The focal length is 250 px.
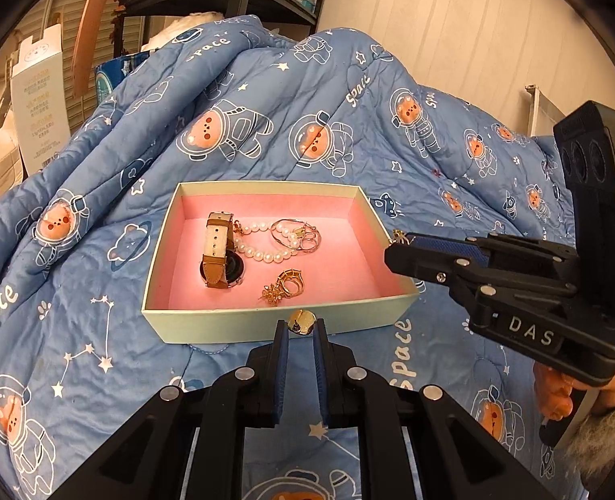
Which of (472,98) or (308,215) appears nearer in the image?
(308,215)

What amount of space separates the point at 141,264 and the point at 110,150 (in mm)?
133

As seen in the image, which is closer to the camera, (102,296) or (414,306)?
(102,296)

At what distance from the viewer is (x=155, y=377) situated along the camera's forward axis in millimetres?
135

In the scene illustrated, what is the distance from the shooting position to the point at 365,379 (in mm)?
73

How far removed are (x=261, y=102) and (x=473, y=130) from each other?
0.449m

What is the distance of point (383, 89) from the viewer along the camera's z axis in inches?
13.09

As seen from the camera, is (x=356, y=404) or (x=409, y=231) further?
(x=409, y=231)

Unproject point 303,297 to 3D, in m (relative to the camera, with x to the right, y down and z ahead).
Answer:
(-0.003, 0.041, 0.215)

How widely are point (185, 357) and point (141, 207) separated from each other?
0.609ft

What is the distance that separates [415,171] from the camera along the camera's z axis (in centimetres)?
41.4

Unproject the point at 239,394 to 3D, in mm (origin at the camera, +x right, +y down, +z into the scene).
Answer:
(-22, 46, 67)

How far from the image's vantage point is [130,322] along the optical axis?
156mm

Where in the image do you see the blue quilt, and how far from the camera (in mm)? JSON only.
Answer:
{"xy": [102, 274], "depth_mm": 174}

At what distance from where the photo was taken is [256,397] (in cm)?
6.9

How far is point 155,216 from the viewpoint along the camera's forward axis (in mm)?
241

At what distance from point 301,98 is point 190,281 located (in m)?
0.258

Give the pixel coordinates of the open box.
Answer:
[271,328]

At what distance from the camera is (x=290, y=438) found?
129 millimetres
